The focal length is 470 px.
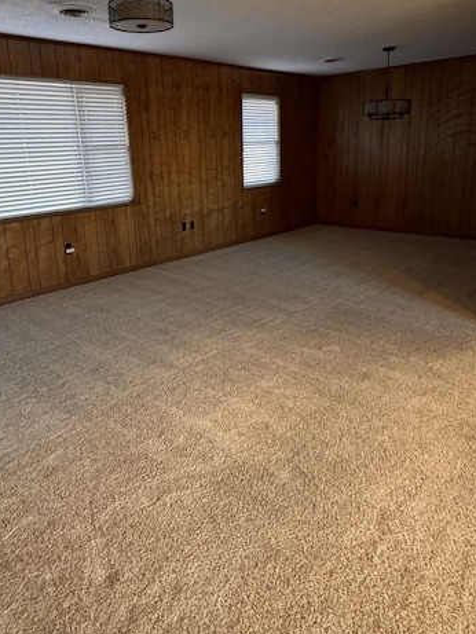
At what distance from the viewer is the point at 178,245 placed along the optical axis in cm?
552

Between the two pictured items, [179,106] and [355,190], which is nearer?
[179,106]

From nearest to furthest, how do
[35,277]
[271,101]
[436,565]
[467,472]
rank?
[436,565] < [467,472] < [35,277] < [271,101]

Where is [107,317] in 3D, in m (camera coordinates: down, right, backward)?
(-0.03, -1.07, -3.77)

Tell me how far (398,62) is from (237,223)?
9.64 feet

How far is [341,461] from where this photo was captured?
215 centimetres

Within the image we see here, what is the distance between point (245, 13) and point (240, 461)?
3.11 metres

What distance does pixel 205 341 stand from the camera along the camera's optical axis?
3312 mm

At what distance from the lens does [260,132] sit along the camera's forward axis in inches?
247

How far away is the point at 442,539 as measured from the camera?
1.78 m

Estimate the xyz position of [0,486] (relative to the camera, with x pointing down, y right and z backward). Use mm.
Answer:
(690, -1002, -1990)

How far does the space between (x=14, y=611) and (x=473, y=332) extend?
3.15 meters

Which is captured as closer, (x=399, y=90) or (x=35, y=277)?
(x=35, y=277)

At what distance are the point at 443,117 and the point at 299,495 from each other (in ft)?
19.3

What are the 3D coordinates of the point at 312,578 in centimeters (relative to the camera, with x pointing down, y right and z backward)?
(82, 23, -162)

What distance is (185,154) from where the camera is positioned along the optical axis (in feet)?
17.4

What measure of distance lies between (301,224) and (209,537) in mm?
6265

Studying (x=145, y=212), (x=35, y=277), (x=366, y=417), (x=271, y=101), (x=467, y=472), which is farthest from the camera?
(x=271, y=101)

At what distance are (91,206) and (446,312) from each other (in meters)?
3.39

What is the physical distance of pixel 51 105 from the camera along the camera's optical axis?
4.03 m

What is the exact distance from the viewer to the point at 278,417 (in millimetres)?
2452

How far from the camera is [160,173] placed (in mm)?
5103
